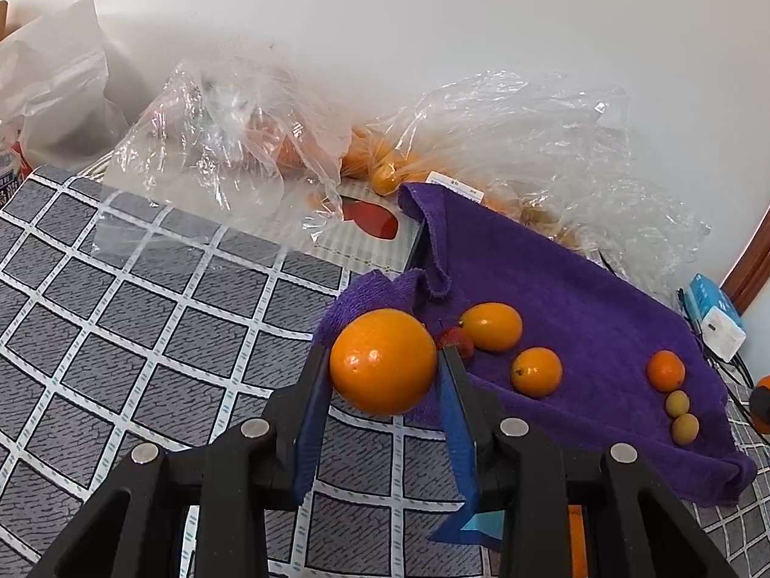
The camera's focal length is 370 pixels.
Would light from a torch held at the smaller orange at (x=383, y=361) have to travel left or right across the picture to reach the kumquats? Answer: right
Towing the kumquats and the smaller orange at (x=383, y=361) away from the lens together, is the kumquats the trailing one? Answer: no
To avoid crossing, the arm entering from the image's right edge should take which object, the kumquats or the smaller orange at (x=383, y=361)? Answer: the kumquats
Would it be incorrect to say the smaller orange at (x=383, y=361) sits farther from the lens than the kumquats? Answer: yes
